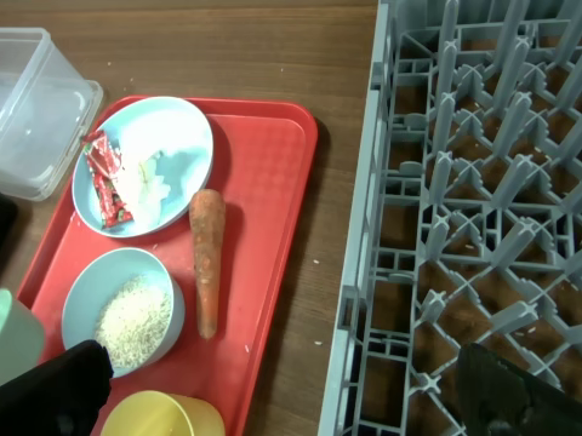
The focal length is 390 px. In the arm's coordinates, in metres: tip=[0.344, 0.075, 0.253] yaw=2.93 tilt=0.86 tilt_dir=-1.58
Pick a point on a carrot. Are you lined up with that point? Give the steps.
Carrot: pixel (206, 205)
Where the gripper would land if it went straight down: (342, 376)
Offset right in the image ≈ -0.130 m
Offset up in the image ≈ 0.159 m
Image right, in the arm's axes = (cos(yaw), sin(yaw)) = (cos(2.93), sin(2.93)) = (-0.978, 0.210)
Image up, in the arm's axes = (-sin(yaw), cos(yaw)) = (-0.210, -0.978)
Move = offset right * image right + offset up * image up = -0.130 * (-0.978, 0.210) + 0.159 * (-0.210, -0.978) = (0.094, -0.183) m
Target = tip + move = (0.344, 0.075) + (0.094, -0.183) = (0.438, -0.108) m
Length of the move = sqrt(0.094^2 + (-0.183)^2) = 0.206 m
Lined up (within 0.02 m)? 0.206 >= 0.02, so no
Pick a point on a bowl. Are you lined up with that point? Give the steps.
Bowl: pixel (126, 264)
Where the gripper would land if it went straight down: (342, 376)
Offset right in the image ≈ -0.214 m
Offset up in the image ≈ 0.104 m
Image right, in the arm's axes = (cos(yaw), sin(yaw)) = (cos(2.93), sin(2.93)) = (-0.978, 0.210)
Image up, in the arm's axes = (-sin(yaw), cos(yaw)) = (-0.210, -0.978)
Move = offset right * image right + offset up * image up = -0.214 * (-0.978, 0.210) + 0.104 * (-0.210, -0.978) = (0.187, -0.147) m
Target = tip + move = (0.344, 0.075) + (0.187, -0.147) = (0.531, -0.072) m
Length of the move = sqrt(0.187^2 + (-0.147)^2) = 0.238 m
Lined up (within 0.02 m)? 0.238 >= 0.02, so no
